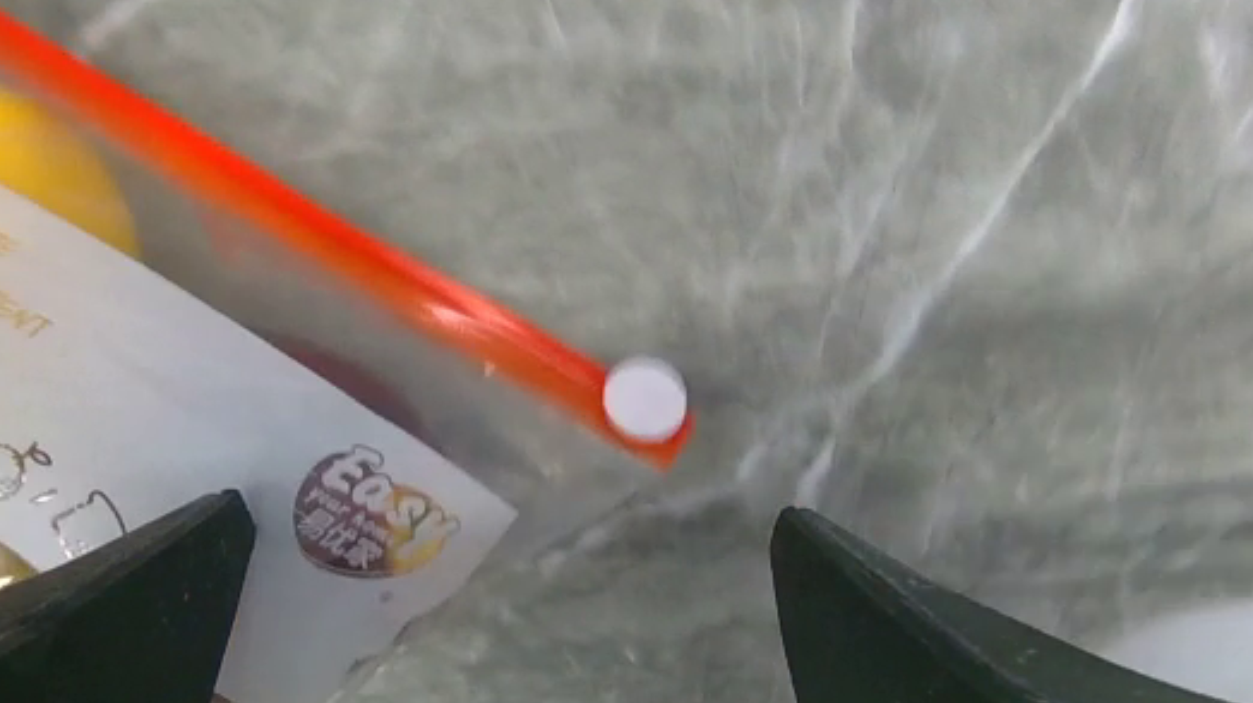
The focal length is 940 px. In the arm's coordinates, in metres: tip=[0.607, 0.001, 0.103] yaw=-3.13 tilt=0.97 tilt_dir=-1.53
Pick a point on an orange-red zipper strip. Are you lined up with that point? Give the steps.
Orange-red zipper strip: pixel (447, 310)
Going straight down, the gripper lands at: (512, 521)
Offset right in the image: about -0.015 m
Offset up in the image: about 0.039 m
Image right, in the arm's axes = (cos(yaw), sin(yaw)) = (cos(-3.13), sin(-3.13)) = (-1.000, -0.012)
Image up, in the arm's axes = (-sin(yaw), cos(yaw)) = (0.012, -1.000)
Move = offset right * image right + offset up * image up = -0.015 * (-1.000, -0.012) + 0.039 * (0.012, -1.000) = (0.015, -0.039) m
Goal = tip + move = (0.607, 0.001) + (0.015, -0.039) = (0.622, -0.038) m
Distance to move = sqrt(0.015^2 + (-0.039)^2) = 0.042 m
Lined up (within 0.02 m)? 0.042 >= 0.02, so no
